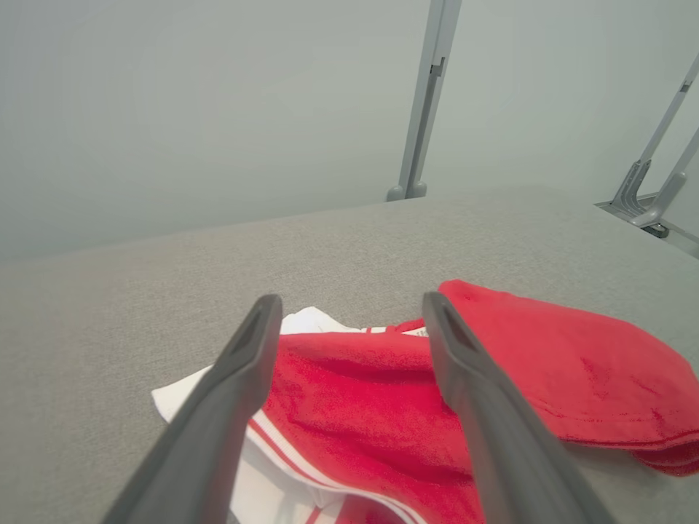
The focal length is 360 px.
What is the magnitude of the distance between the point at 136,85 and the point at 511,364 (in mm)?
618

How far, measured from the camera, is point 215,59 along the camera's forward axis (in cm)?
56.1

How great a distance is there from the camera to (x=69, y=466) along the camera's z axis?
0.596ft

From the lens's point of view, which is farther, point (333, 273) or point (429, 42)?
point (429, 42)

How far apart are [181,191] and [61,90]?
8.47 inches

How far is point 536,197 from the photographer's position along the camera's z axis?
0.552m

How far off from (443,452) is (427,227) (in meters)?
0.291

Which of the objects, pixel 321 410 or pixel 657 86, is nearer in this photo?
pixel 321 410

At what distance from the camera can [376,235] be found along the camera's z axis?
0.402 m

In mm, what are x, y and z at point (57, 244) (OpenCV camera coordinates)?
(-499, -29, 609)

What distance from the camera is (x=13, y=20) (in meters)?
0.441

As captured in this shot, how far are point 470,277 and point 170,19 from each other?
0.540 metres

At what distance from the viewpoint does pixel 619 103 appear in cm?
100.7

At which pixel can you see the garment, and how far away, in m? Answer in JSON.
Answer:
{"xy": [360, 407], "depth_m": 0.188}

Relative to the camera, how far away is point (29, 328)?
0.843 ft

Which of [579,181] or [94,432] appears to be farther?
[579,181]

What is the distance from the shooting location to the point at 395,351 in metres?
0.197

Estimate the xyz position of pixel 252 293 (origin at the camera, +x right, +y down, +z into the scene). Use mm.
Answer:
(-82, 27, 301)
